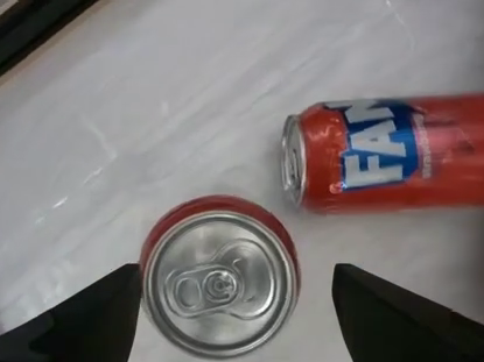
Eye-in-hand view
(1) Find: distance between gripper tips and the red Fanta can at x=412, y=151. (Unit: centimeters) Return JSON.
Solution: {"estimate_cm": 13.4}
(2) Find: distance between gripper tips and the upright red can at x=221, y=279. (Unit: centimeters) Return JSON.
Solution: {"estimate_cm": 2.5}
